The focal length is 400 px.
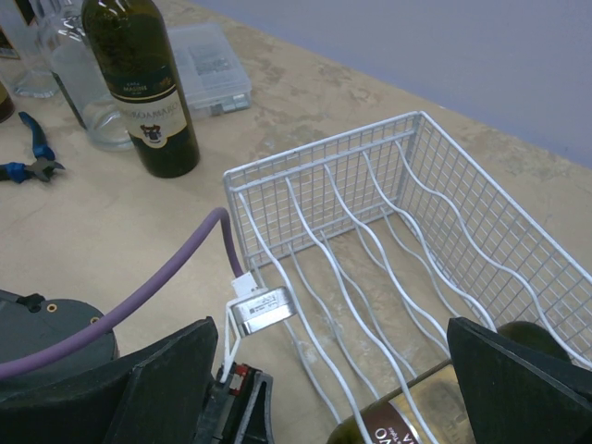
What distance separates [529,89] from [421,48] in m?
0.173

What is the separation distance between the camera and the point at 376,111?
625 millimetres

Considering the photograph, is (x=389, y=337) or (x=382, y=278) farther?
(x=382, y=278)

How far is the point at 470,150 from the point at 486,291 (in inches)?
9.57

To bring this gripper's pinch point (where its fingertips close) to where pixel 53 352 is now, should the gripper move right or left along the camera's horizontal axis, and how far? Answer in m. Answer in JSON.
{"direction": "left", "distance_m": 0.119}

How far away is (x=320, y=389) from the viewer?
36.3cm

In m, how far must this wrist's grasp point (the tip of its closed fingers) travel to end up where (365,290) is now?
0.292

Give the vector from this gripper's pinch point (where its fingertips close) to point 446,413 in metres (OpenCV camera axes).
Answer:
(0.094, 0.099, 0.129)

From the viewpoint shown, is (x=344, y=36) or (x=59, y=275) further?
(x=344, y=36)

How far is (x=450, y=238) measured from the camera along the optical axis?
1.513 ft

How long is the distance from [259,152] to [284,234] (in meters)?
0.152

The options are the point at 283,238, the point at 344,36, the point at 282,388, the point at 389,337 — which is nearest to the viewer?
the point at 282,388

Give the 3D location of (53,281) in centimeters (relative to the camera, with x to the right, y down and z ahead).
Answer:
(-25.4, 6.3, 44.8)

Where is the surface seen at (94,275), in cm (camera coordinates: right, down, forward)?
(-21.4, 5.7, 45.2)

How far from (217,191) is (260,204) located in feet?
0.277

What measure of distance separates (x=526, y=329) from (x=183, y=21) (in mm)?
792

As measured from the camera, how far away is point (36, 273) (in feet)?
1.492

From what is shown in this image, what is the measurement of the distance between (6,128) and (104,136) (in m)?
0.154

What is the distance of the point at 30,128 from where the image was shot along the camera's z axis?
0.585 meters

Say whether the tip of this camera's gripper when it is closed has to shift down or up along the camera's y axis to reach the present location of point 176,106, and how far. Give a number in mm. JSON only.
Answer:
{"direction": "up", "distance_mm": 167}

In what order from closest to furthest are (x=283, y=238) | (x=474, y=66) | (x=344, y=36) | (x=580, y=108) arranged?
(x=283, y=238) → (x=580, y=108) → (x=474, y=66) → (x=344, y=36)

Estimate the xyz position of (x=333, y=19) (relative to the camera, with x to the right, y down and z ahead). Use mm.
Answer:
(65, -342, 676)

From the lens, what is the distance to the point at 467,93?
0.602m

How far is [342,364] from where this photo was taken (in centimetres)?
38.1

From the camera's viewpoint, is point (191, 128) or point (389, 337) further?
point (191, 128)

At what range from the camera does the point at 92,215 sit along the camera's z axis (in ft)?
1.652

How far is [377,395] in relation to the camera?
0.355 metres
